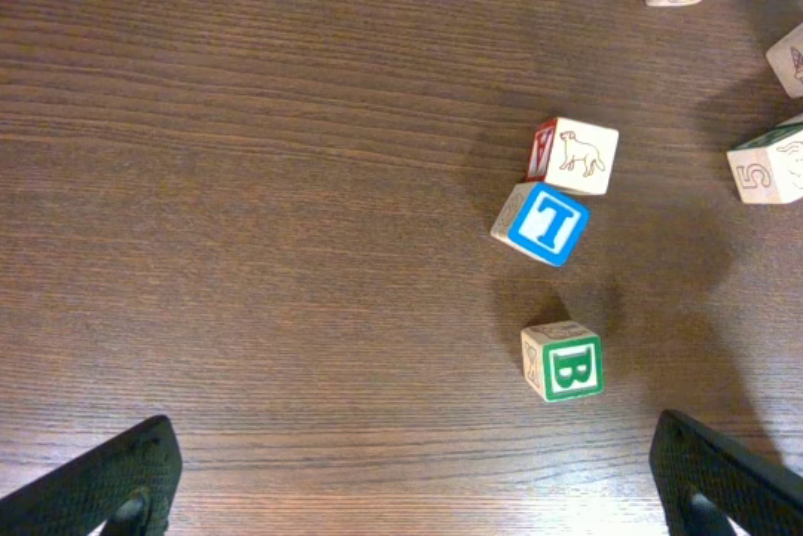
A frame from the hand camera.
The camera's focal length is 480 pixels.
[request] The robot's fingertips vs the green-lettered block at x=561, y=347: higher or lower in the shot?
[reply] lower
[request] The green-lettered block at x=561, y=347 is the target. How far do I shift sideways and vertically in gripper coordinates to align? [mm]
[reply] right 68 mm, then down 64 mm
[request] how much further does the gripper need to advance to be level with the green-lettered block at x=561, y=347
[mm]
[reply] around 121 mm
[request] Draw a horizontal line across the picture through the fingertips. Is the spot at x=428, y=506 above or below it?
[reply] below
